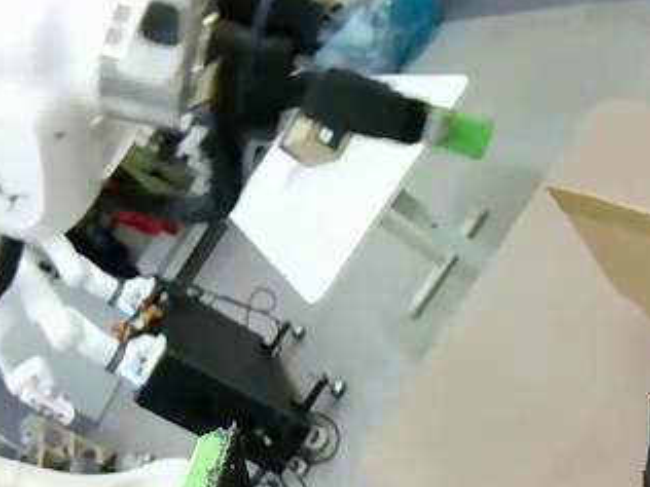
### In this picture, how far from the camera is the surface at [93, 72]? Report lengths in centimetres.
Roughly 40.4 cm from the viewpoint.

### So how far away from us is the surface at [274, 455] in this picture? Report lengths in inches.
The depth is 106.7 in.

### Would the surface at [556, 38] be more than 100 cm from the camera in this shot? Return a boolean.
True

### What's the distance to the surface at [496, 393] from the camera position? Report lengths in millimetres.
It's about 816 mm away.

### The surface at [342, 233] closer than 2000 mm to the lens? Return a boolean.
True

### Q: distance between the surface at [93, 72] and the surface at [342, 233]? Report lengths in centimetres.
It's about 122.1 cm.

